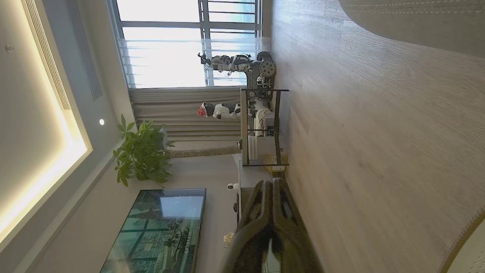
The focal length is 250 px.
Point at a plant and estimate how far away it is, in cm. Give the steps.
Position in the image: (141, 154)
Opposite edges: (116, 149), (167, 155)
Size in pixels = √((167 - 116)² + (155 - 149)²) = 51 px
True size ≈ 73.6 cm
Depth = focal length · true size / size in pixels = 250 · 73.6 / 51 = 360.8 cm
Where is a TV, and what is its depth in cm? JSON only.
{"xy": [150, 263], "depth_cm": 236.0}
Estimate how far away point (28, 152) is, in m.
2.680
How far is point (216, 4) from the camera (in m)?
3.582
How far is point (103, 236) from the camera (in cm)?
268.2
